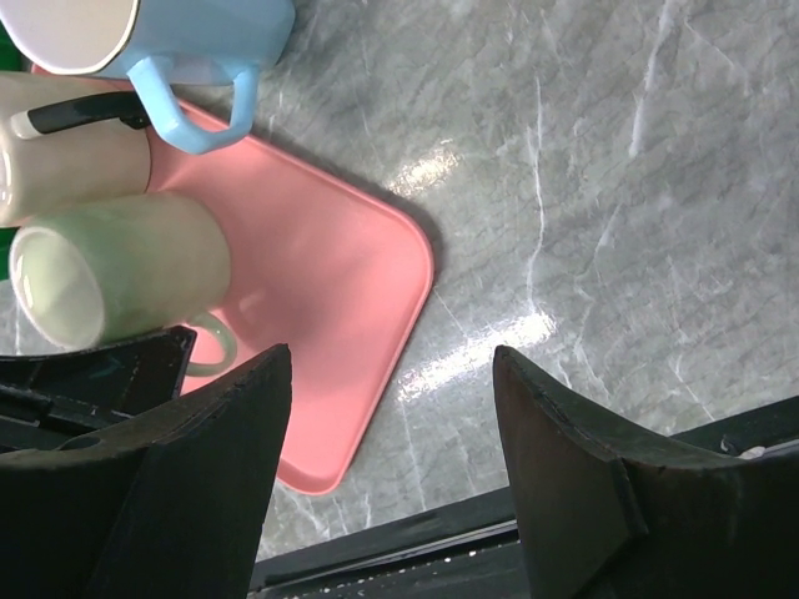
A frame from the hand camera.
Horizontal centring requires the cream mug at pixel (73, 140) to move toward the right.
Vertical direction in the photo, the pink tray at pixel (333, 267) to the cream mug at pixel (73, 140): up.
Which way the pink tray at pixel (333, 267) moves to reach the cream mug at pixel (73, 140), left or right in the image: left.
